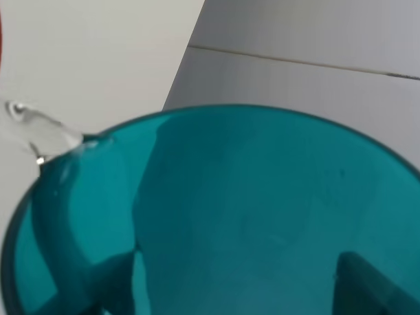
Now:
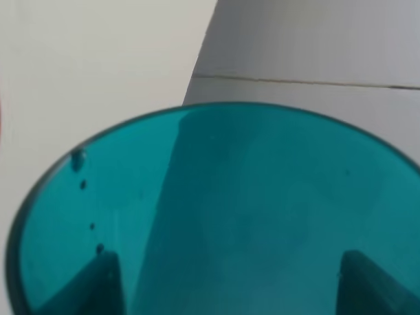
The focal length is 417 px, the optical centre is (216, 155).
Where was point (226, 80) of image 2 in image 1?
[221, 53]
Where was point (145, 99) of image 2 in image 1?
[138, 62]
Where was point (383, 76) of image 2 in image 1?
[381, 63]
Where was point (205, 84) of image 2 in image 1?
[198, 56]
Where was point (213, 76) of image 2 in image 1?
[207, 48]
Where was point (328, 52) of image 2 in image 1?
[327, 33]
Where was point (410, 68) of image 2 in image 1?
[409, 56]
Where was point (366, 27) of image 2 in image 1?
[368, 10]
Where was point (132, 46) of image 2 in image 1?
[129, 2]
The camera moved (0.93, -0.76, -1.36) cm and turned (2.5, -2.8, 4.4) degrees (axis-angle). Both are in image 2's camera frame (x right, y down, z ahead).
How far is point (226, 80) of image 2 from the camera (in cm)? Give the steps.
In image 1: (221, 53)
Lens distortion: small
Without the rotation = (221, 53) rotated by (-2.5, 2.8, -4.4) degrees = (234, 71)
Parallax in y = 71 - 80 = -9 px, too small to triangulate
Depth by eye ≈ 53.5 cm
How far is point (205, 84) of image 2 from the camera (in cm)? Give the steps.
In image 1: (198, 56)
Lens distortion: small
Without the rotation = (198, 56) rotated by (-2.5, 2.8, -4.4) degrees = (212, 76)
Parallax in y = 76 - 84 = -8 px, too small to triangulate
Depth by eye ≈ 54.4 cm
